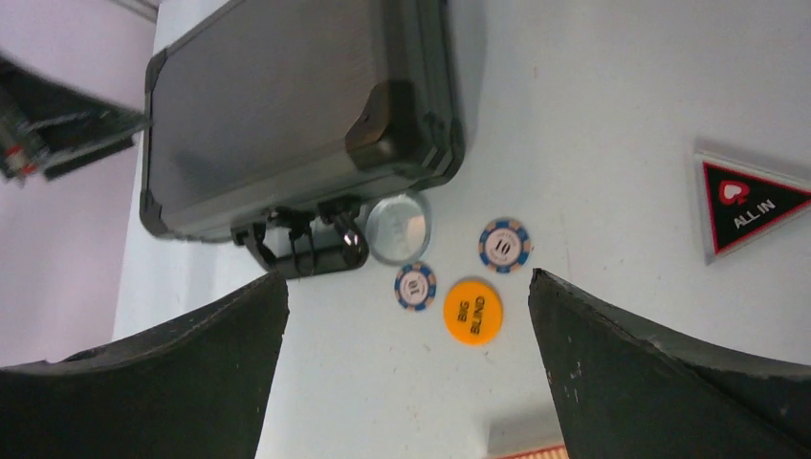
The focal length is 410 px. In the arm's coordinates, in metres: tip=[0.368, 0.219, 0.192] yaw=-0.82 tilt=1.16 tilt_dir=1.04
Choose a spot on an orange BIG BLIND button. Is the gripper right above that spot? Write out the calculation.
Orange BIG BLIND button: pixel (474, 313)
Where the gripper would land: (545, 293)
Error right in the picture ~ -0.055 m
Error up in the picture ~ -0.015 m
Picture right, in the arm's axes = (cos(yaw), sin(yaw)) = (cos(-0.82), sin(-0.82)) = (0.682, -0.731)
Picture up, in the arm's axes = (-sin(yaw), cos(yaw)) = (0.731, 0.682)
Move = error right * picture right + error up * picture up = -0.055 * (0.682, -0.731) + (-0.015) * (0.731, 0.682) = (-0.048, 0.030) m
New position = tip + move = (0.368, 0.219) + (-0.048, 0.030) = (0.320, 0.249) m
Distance to move = sqrt((-0.048)**2 + 0.030**2) = 0.057 m
Lined up (within 0.02 m)? 0.057 >= 0.02, so no
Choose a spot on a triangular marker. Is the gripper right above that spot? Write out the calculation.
Triangular marker: pixel (753, 198)
Where the gripper would land: (545, 293)
Error right in the picture ~ 0.122 m
Error up in the picture ~ 0.050 m
Picture right, in the arm's axes = (cos(yaw), sin(yaw)) = (cos(-0.82), sin(-0.82)) = (0.682, -0.731)
Picture up, in the arm's axes = (-sin(yaw), cos(yaw)) = (0.731, 0.682)
Move = error right * picture right + error up * picture up = 0.122 * (0.682, -0.731) + 0.050 * (0.731, 0.682) = (0.120, -0.055) m
New position = tip + move = (0.368, 0.219) + (0.120, -0.055) = (0.488, 0.164) m
Distance to move = sqrt(0.120**2 + (-0.055)**2) = 0.132 m
Lined up (within 0.02 m)? 0.132 >= 0.02, so no
